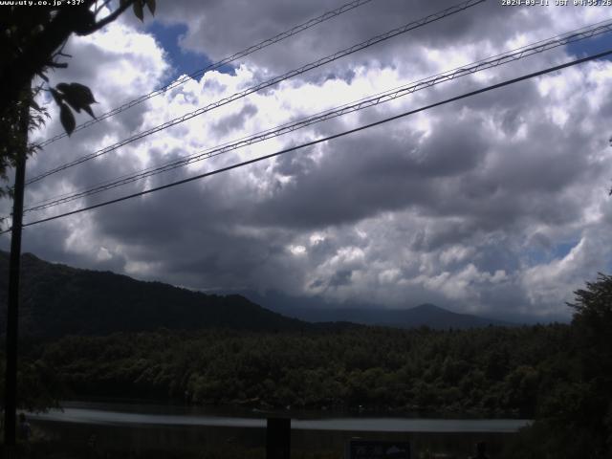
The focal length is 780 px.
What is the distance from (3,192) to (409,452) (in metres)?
11.2

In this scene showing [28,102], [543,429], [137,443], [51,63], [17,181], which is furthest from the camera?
[137,443]

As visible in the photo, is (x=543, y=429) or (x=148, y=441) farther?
(x=148, y=441)

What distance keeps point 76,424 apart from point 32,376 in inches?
1209

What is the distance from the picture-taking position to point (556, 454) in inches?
963

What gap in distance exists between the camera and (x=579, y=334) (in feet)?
85.5

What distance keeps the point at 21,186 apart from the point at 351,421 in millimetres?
57703

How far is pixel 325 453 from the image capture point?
23531mm

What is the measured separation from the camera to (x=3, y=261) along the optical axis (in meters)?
68.7

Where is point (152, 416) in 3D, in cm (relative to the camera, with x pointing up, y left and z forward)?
(-1760, 1445, 7325)

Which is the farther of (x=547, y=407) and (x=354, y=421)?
(x=354, y=421)

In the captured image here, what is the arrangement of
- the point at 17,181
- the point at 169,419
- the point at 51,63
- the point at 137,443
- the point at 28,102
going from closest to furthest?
the point at 51,63 → the point at 28,102 → the point at 17,181 → the point at 137,443 → the point at 169,419

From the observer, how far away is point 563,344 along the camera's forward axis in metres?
27.7

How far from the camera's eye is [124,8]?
16.8 feet

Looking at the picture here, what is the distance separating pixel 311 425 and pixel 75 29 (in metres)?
63.8

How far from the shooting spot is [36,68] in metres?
4.86

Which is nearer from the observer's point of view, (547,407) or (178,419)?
(547,407)

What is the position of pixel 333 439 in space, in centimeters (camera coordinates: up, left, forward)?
(-1296, -168, 4806)

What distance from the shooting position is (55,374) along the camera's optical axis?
31516 mm

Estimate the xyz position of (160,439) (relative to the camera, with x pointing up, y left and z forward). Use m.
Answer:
(-11.70, 8.13, 43.38)

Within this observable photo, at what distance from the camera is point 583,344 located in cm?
2570

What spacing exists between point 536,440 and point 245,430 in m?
33.2

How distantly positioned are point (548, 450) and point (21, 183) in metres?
18.5
